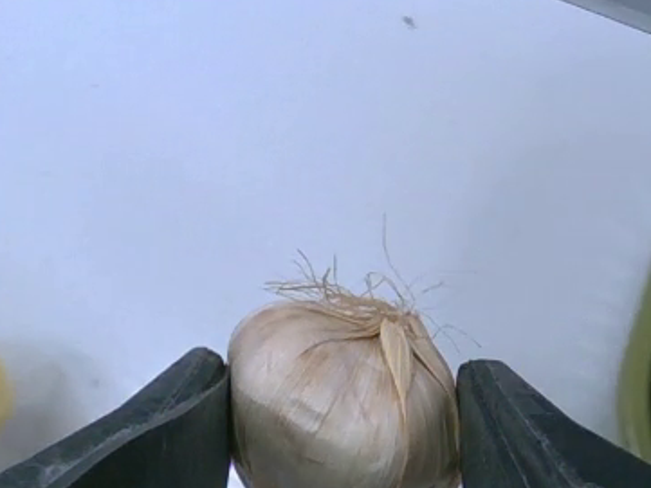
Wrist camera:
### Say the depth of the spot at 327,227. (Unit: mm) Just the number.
490

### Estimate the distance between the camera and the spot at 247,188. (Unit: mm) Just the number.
510

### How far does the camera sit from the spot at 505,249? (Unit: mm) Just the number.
472

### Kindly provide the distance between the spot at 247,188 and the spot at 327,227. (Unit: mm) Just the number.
61

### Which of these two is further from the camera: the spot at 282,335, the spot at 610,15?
spot at 610,15

